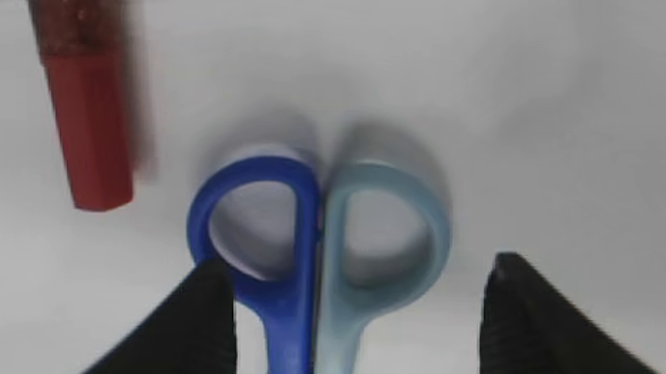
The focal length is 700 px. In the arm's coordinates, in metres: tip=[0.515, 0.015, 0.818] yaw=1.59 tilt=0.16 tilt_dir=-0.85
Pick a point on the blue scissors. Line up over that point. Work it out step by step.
Blue scissors: at (316, 270)
Spot straight below the gripper: (365, 198)
Error right in the picture ≈ -0.010 m
Error up in the picture ≈ -0.019 m
Picture right, in the arm's axes = (cos(yaw), sin(yaw)) = (cos(1.59), sin(1.59)) = (-0.019, 1.000)
Picture up, in the arm's axes = (-sin(yaw), cos(yaw)) = (-1.000, -0.019)
Move = error right × picture right + error up × picture up = -0.010 × (-0.019, 1.000) + (-0.019) × (-1.000, -0.019) = (0.019, -0.010) m
Target = tip + move = (0.515, 0.015) + (0.019, -0.010) = (0.534, 0.005) m
Distance to move = √(0.019² + (-0.010)²) = 0.021 m
Lined up before the move (within 0.02 m)? 0.021 ≥ 0.02, so no
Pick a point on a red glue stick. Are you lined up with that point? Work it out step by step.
Red glue stick: at (74, 57)
Spot straight below the gripper: (365, 198)
Error right in the picture ≈ -0.051 m
Error up in the picture ≈ 0.031 m
Picture right, in the arm's axes = (cos(yaw), sin(yaw)) = (cos(1.59), sin(1.59)) = (-0.019, 1.000)
Picture up, in the arm's axes = (-sin(yaw), cos(yaw)) = (-1.000, -0.019)
Move = error right × picture right + error up × picture up = -0.051 × (-0.019, 1.000) + 0.031 × (-1.000, -0.019) = (-0.030, -0.052) m
Target = tip + move = (0.515, 0.015) + (-0.030, -0.052) = (0.485, -0.037) m
Distance to move = √((-0.030)² + (-0.052)²) = 0.060 m
Lined up (within 0.02 m)? 0.060 ≥ 0.02, so no
